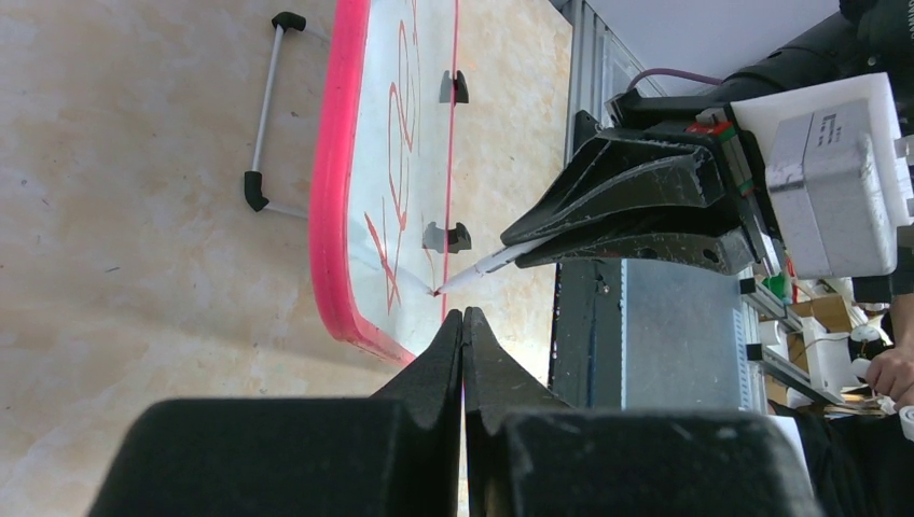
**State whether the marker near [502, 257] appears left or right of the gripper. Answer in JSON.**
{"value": "right"}

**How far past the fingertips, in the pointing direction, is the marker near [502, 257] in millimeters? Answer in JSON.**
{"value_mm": 92}

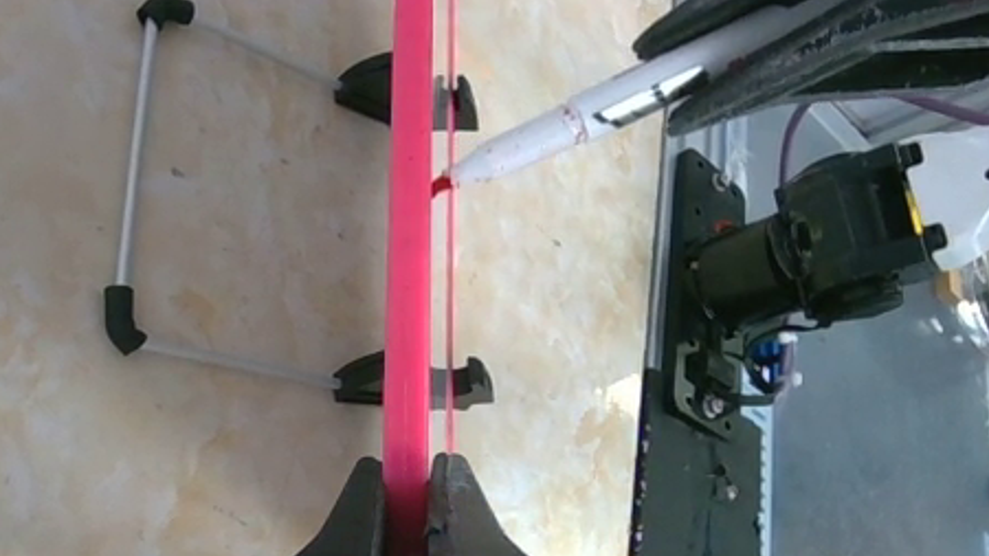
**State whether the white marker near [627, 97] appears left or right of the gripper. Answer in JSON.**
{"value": "right"}

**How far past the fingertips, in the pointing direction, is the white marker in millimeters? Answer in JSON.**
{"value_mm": 81}

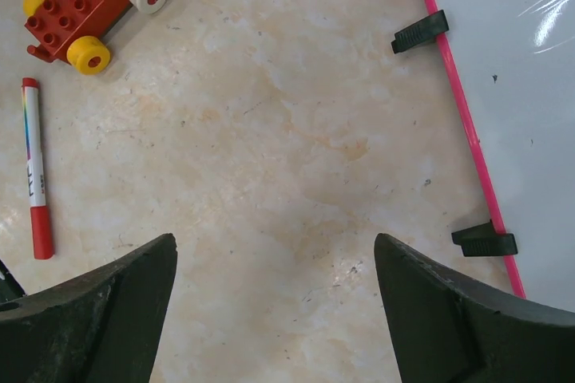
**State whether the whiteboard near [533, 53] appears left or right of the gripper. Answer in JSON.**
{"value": "right"}

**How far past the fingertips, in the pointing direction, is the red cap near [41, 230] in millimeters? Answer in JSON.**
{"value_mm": 70}

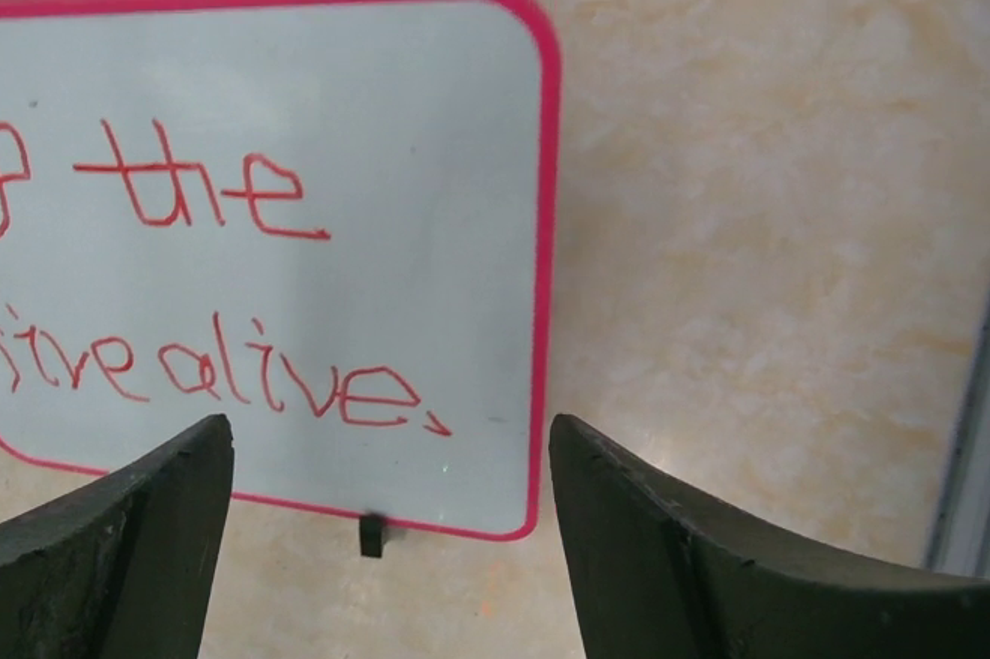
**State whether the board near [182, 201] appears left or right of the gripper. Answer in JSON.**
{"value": "left"}

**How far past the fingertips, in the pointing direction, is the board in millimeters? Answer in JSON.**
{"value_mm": 119}

